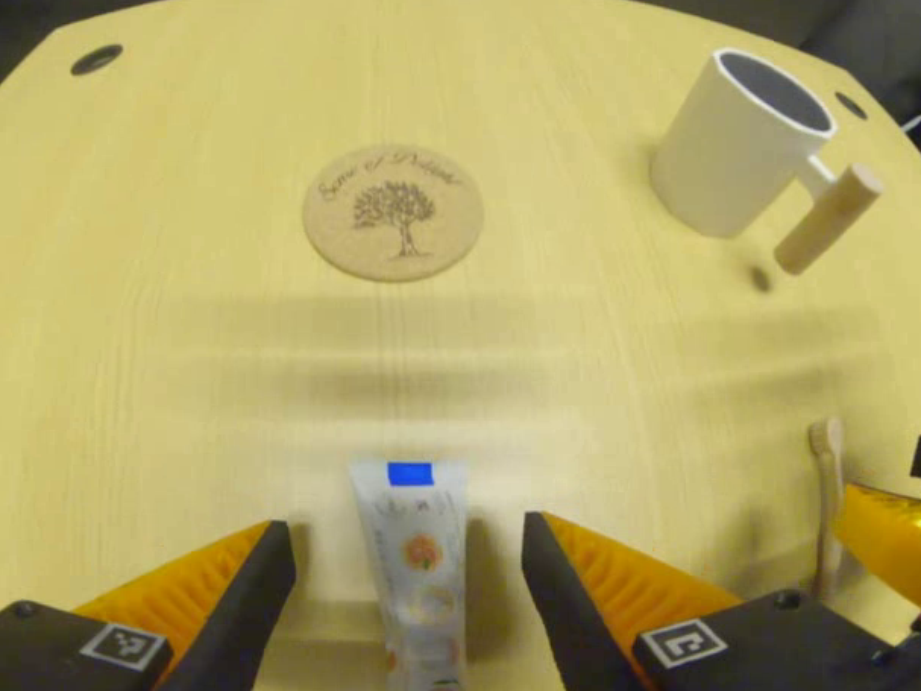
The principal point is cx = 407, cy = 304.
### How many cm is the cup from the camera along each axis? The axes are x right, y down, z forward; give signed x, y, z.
(17.0, -10.2, 18.6)

